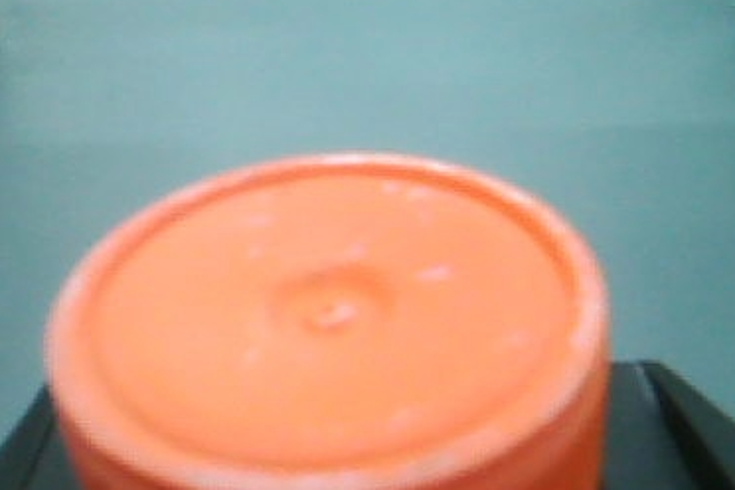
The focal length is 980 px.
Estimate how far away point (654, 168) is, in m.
1.773
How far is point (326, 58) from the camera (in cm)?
216.0
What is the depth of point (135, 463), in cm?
6.8
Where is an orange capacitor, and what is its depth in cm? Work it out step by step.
Location: (328, 376)
Endpoints: (58, 411), (605, 411)
Span in pixels = 605 − 58 = 547 px
True span ≈ 4.2 cm
Distance from the camera = focal length × true span ÷ span in pixels = 980 × 4.2 ÷ 547 = 7.5 cm
